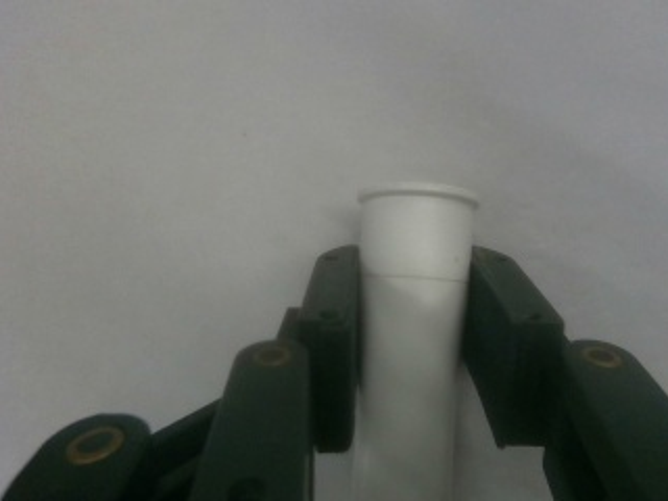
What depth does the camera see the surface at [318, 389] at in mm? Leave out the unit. 68
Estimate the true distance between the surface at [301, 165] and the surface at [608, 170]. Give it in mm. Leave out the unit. 79
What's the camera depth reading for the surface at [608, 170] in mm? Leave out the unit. 110
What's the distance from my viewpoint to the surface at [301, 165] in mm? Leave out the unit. 119
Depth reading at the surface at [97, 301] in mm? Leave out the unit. 121
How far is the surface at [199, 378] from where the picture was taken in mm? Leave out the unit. 115
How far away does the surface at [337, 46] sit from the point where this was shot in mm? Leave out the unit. 122
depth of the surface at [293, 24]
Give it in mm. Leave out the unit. 124
